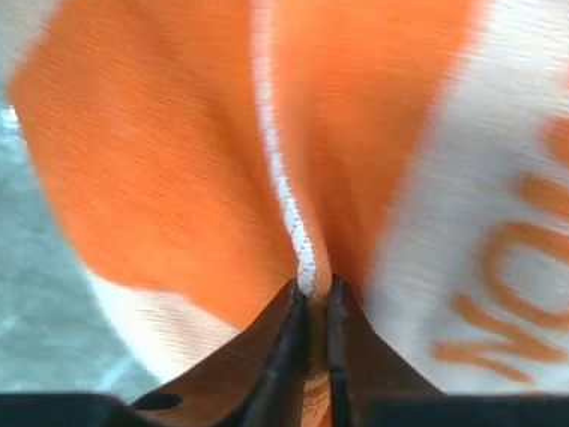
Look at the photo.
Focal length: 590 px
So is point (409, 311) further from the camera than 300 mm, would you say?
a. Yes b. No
b
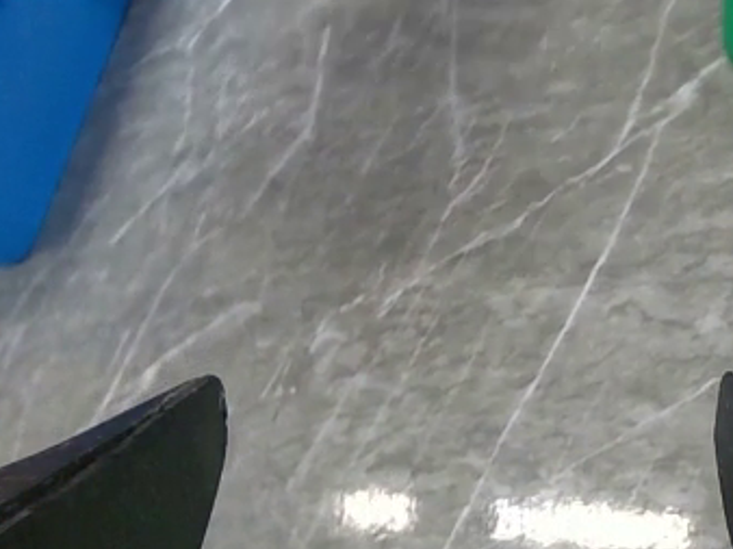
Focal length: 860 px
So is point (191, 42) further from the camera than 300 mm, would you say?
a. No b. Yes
b
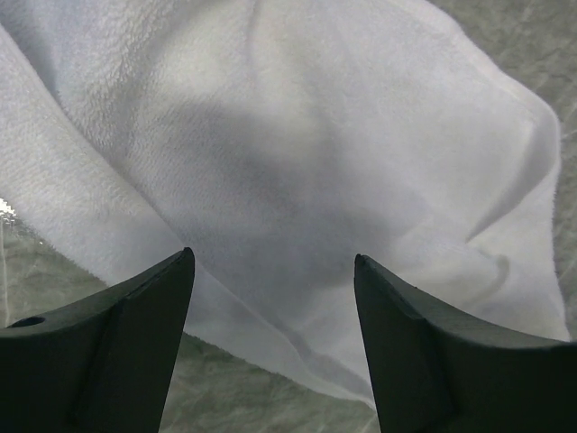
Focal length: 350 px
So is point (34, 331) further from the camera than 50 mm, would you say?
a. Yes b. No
a
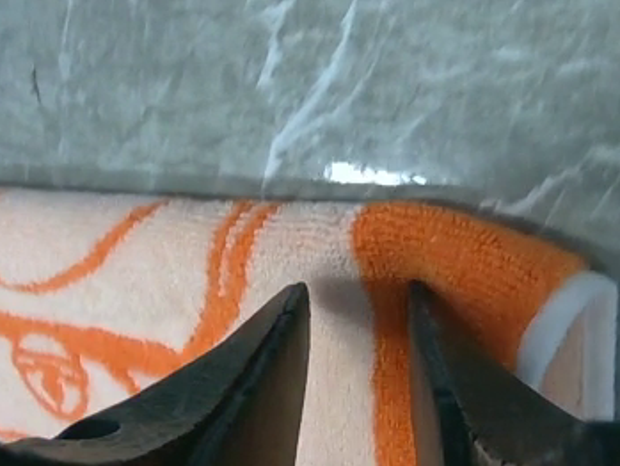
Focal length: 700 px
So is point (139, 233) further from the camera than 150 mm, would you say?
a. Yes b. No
a
